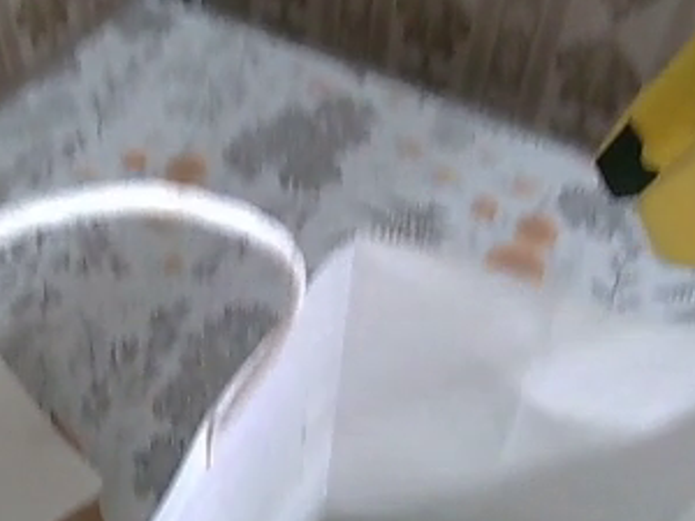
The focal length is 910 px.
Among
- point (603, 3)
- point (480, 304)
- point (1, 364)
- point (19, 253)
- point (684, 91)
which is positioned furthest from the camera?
point (603, 3)

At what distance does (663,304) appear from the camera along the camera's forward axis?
1.968 ft

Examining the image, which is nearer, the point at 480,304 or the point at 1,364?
the point at 480,304

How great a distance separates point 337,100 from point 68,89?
211 millimetres

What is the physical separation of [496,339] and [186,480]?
0.098 m

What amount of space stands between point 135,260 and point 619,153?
38.7cm

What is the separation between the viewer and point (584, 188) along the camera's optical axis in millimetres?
673

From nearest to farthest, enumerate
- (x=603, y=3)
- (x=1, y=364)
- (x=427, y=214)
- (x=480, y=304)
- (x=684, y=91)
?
(x=480, y=304)
(x=684, y=91)
(x=1, y=364)
(x=427, y=214)
(x=603, y=3)

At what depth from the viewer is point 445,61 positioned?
0.794m

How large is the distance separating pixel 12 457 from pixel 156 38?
0.440m

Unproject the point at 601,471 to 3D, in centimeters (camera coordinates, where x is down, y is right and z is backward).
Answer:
(6.2, 7.4, -26.7)

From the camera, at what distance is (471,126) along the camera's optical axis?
71.3 cm

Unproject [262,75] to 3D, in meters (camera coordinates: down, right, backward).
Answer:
(-0.147, -0.069, -0.740)

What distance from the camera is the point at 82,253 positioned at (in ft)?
1.940

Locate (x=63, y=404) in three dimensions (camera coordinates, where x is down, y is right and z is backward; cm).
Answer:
(8.3, -16.5, -50.8)

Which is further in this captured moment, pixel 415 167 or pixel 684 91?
pixel 415 167

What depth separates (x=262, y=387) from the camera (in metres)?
0.220

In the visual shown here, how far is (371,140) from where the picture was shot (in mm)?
693

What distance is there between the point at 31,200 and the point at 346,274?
44.3 cm

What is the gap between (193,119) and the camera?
69.6 cm

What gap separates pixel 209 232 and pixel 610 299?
0.268m

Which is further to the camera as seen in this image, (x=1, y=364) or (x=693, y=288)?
(x=693, y=288)

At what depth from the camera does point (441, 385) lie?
10.54 inches
